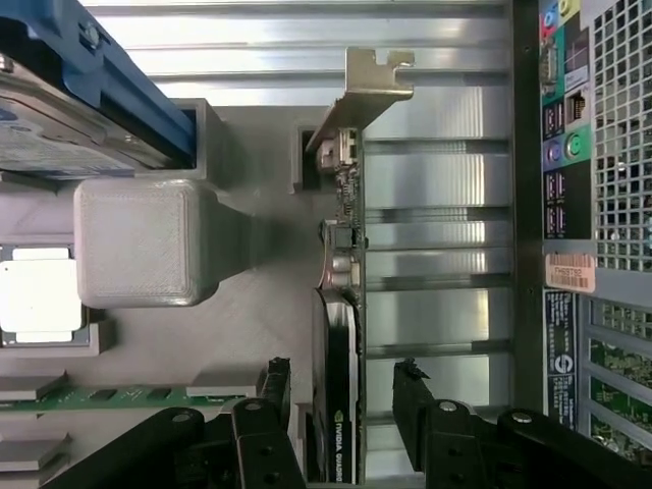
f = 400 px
(1) In three-dimensional space, how far apart are the point at (393, 150) and the point at (90, 37)?
Solution: 16.6 centimetres.
(2) Judging by depth only, is the point at (302, 38) nearer to the viewer than the point at (90, 37)? Answer yes or no.
Solution: No.
(3) The point at (302, 38) and the point at (122, 400): distance?
Solution: 21.9 centimetres.
